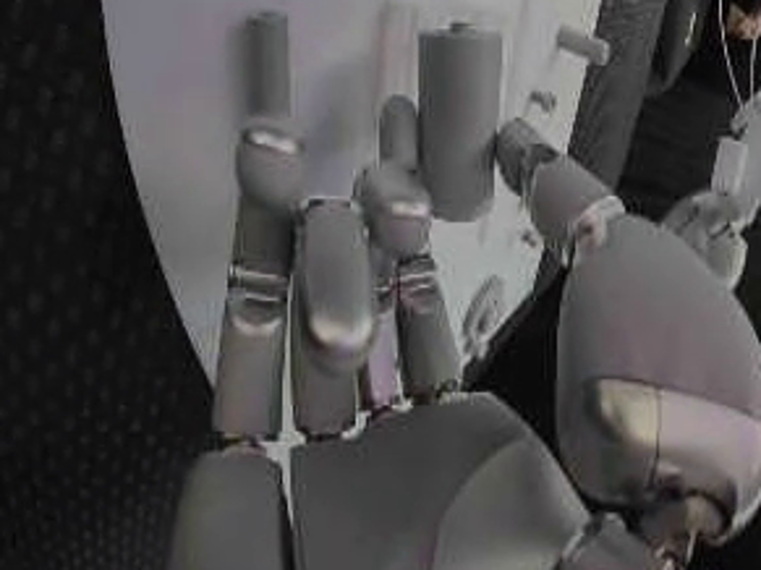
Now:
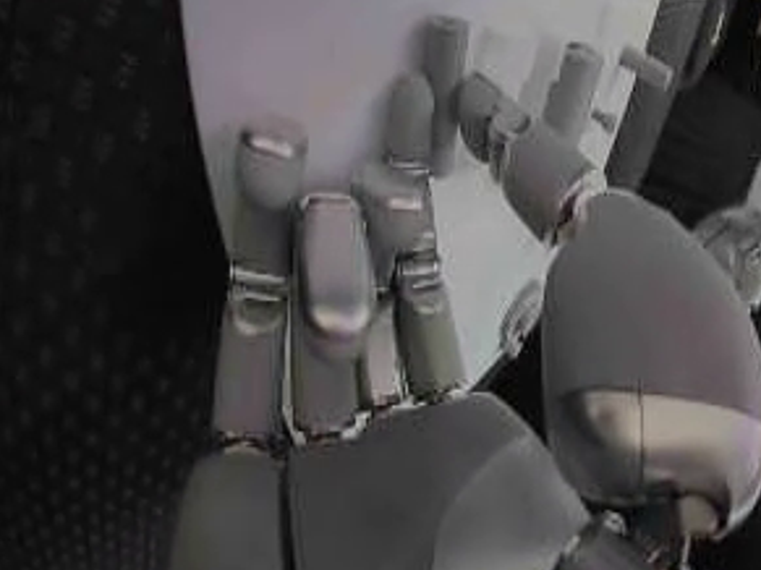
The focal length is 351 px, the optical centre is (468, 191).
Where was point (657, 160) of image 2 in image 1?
[634, 159]
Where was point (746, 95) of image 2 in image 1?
[724, 94]
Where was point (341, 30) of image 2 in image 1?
[243, 2]
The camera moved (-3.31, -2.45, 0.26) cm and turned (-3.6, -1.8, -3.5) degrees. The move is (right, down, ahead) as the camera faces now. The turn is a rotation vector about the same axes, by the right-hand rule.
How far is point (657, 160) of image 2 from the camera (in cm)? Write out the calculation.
In image 1: (634, 159)
Lens distortion: too large to triangulate
Depth by eye ≈ 135.5 cm
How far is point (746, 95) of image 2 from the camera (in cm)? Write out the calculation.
In image 1: (724, 94)
Lens distortion: too large to triangulate
Depth by eye ≈ 183.8 cm
